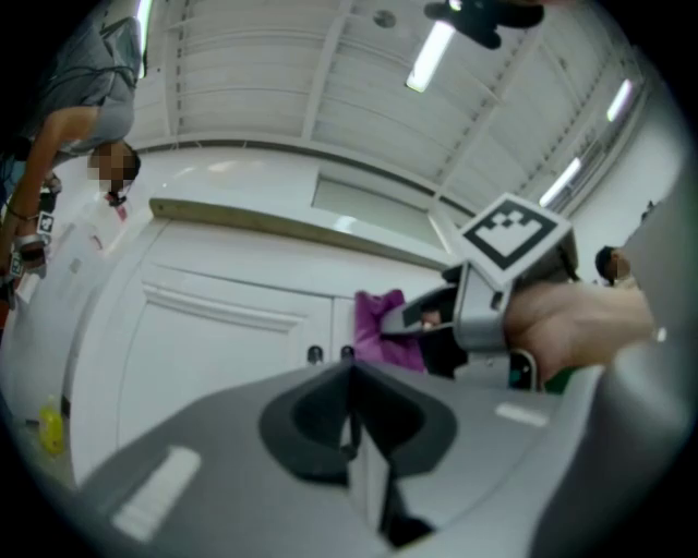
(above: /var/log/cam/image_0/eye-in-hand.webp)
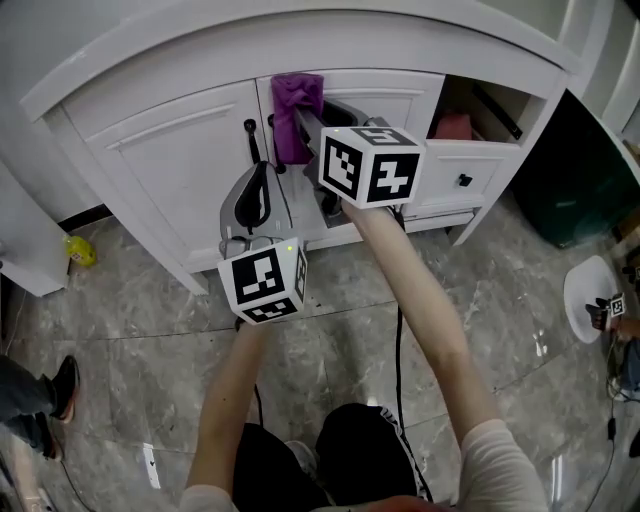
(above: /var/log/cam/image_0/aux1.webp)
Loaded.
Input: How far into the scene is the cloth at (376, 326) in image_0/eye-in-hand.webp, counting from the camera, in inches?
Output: 7.4 inches
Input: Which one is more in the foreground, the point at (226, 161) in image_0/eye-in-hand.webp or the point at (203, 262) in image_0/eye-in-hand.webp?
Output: the point at (203, 262) in image_0/eye-in-hand.webp
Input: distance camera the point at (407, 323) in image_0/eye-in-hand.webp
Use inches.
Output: 5.8 inches
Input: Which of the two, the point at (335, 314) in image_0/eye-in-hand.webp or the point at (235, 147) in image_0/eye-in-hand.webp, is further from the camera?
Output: the point at (235, 147) in image_0/eye-in-hand.webp
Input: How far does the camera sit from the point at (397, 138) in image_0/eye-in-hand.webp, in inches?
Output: 66.5 inches
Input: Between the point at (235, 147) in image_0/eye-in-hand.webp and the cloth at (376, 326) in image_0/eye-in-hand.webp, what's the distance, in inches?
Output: 100.5 inches
